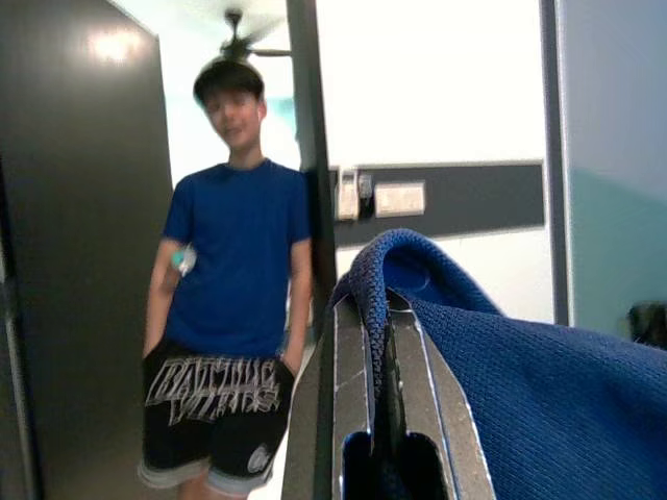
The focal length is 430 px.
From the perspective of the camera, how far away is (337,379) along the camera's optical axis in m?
0.075

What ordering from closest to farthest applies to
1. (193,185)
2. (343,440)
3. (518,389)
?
1. (343,440)
2. (518,389)
3. (193,185)

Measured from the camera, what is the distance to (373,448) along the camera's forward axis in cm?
7.1

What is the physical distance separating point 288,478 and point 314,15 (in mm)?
1331

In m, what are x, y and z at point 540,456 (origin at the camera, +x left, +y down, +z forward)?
(-0.046, 0.047, 0.096)

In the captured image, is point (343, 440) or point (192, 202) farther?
point (192, 202)

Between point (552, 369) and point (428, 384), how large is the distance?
0.161ft

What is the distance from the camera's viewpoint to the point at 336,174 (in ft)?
4.051

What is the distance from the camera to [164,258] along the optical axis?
114.4cm

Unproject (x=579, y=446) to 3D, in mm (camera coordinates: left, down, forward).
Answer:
(-56, 46, 98)

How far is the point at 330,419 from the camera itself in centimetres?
6.9

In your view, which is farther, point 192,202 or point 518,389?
point 192,202

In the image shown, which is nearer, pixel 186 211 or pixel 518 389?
pixel 518 389

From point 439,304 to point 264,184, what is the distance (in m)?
1.040

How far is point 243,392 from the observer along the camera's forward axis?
3.548 feet

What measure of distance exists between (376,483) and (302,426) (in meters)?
0.015

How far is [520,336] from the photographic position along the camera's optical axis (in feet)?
0.361

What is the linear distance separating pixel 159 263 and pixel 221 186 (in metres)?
0.271

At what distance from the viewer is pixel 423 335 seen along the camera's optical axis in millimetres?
84

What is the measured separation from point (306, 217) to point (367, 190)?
21.3 centimetres

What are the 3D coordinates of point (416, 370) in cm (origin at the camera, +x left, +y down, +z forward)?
(-1.4, 2.2, 7.6)

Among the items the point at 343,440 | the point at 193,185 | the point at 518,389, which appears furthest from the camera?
the point at 193,185

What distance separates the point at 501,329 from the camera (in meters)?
0.112
